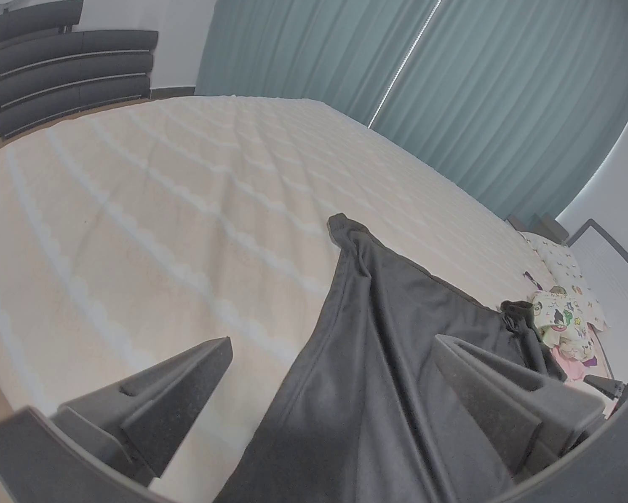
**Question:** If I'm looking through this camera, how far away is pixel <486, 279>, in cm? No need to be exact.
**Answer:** 41 centimetres

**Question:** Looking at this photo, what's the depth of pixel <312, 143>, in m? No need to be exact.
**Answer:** 0.51 metres

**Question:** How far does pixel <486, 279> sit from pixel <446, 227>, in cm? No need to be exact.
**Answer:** 17 centimetres

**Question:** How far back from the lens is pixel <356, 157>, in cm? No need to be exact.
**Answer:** 57 centimetres

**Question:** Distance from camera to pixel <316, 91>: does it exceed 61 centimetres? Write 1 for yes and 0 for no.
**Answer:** 1

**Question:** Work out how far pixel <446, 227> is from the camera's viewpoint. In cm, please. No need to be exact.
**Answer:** 51 centimetres

